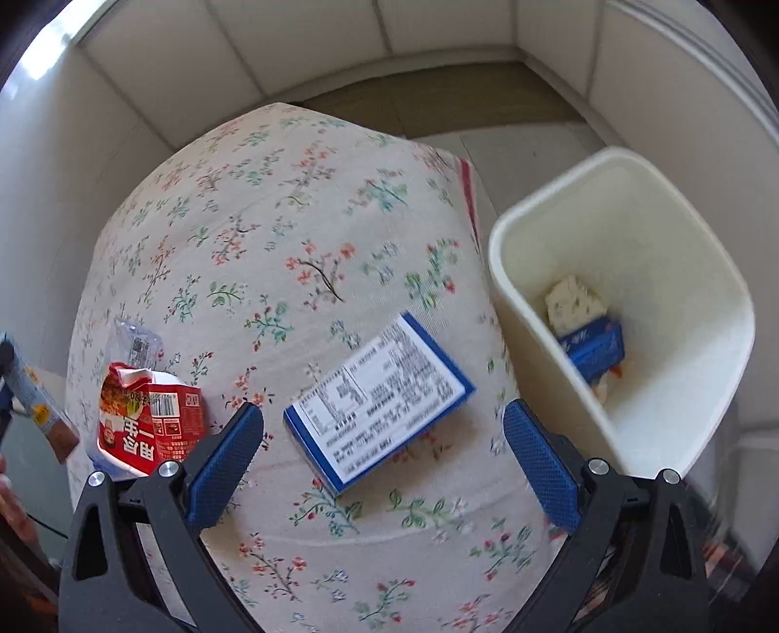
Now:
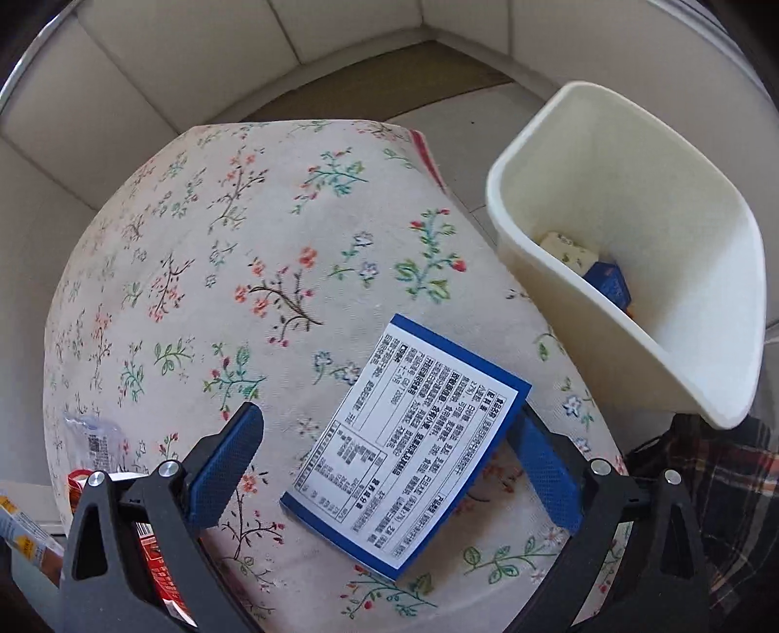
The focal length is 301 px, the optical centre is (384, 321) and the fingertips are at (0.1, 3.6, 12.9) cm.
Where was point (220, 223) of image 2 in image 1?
[287, 202]
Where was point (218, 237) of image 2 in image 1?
[283, 213]
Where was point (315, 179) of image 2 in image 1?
[368, 190]
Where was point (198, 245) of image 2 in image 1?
[265, 214]
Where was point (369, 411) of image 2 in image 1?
[367, 367]
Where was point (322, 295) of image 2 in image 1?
[350, 281]
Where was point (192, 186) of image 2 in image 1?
[269, 161]
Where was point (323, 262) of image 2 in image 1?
[357, 257]
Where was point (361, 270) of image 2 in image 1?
[382, 272]
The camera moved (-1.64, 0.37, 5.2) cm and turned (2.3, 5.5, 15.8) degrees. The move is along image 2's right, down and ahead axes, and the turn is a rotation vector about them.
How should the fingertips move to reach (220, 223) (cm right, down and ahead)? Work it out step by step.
In image 1: (287, 202)
Lens distortion: too large to triangulate
Estimated depth ≈ 17.8 cm
Right of the camera ≈ -11.3 cm
Down from the camera ≈ -6.8 cm
Offset = (right, down, depth) - fingertips = (-11.3, -6.8, 17.8) - (0.1, 3.6, 12.9) = (-11.4, -10.4, 4.9) cm
Between the fingers? no
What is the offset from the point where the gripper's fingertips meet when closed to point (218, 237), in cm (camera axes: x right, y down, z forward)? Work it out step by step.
In image 1: (283, 213)
Lens distortion: too large to triangulate
Estimated depth ≈ 17.3 cm
Right of the camera ≈ -11.0 cm
Down from the camera ≈ -5.6 cm
Offset = (right, down, depth) - fingertips = (-11.0, -5.6, 17.3) - (0.1, 3.6, 12.9) = (-11.1, -9.2, 4.4) cm
Between the fingers? no
